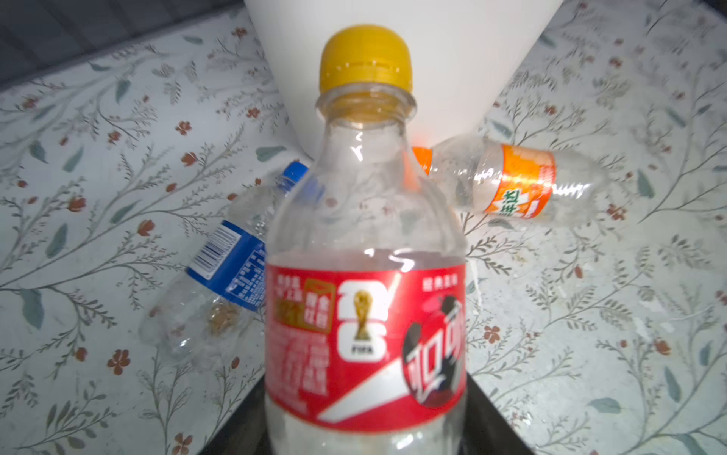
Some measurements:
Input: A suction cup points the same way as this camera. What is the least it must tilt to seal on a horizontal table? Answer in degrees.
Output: 21 deg
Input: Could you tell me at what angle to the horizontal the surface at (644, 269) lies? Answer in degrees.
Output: 0 deg
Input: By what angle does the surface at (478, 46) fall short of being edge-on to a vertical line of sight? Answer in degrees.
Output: 1 deg
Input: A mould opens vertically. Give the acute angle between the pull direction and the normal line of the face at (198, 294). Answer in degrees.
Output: 8 deg
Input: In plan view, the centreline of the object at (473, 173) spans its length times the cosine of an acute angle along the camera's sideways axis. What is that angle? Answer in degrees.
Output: 15 deg
